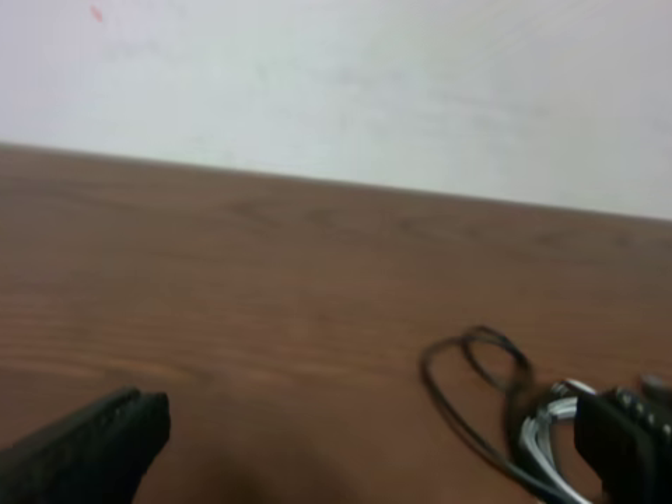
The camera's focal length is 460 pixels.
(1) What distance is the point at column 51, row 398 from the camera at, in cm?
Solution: 31.3 centimeters.
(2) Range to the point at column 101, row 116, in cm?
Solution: 57.5 centimeters.
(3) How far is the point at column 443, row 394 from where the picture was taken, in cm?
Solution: 35.6 centimeters.
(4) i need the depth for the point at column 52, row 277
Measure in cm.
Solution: 40.8 centimeters.
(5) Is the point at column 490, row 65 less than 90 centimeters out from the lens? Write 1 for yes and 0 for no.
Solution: 1
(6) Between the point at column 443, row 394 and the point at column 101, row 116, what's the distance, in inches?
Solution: 20.1 inches.
